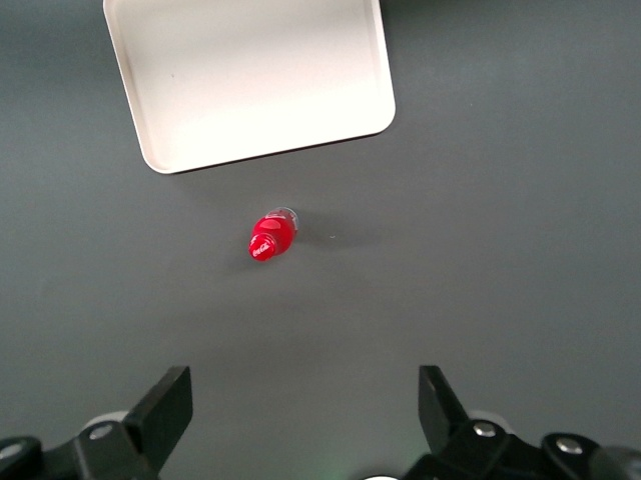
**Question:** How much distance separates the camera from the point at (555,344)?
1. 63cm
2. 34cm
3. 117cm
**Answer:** 1.

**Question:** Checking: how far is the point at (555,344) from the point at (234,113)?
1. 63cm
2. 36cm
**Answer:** 1.

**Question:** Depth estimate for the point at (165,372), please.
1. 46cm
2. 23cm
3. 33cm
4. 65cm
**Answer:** 4.

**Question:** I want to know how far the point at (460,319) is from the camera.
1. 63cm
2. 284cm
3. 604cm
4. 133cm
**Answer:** 1.

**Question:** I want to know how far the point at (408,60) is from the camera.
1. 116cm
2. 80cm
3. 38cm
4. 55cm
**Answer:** 4.

